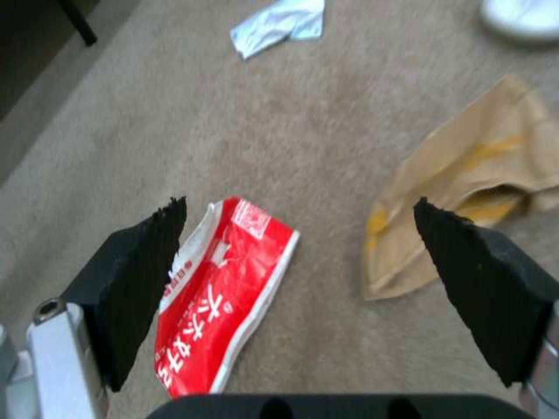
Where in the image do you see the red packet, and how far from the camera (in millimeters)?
(224, 296), 270 millimeters

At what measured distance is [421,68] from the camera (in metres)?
0.361

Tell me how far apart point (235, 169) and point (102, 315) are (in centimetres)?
29.7

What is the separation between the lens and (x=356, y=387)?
230mm

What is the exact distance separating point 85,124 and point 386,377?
551mm

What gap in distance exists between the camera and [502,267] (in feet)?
0.263

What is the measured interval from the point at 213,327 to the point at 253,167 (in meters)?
0.158

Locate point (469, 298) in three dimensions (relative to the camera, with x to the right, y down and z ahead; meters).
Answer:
(0.063, 0.022, 0.094)

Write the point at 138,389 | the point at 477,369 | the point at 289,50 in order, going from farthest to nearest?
the point at 289,50, the point at 138,389, the point at 477,369

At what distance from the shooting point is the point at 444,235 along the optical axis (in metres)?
0.105

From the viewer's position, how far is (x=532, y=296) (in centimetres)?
7.2

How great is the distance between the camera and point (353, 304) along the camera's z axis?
0.258m

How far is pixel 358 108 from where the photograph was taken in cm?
35.8

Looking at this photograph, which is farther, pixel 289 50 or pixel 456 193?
pixel 289 50

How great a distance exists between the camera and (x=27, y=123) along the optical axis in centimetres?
54.9

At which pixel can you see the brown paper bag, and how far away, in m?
(466,192), 0.232 m

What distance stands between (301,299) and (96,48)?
0.634m

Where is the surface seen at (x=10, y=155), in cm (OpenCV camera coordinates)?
(-49.5, -7.5, 51.6)

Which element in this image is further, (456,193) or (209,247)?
(209,247)
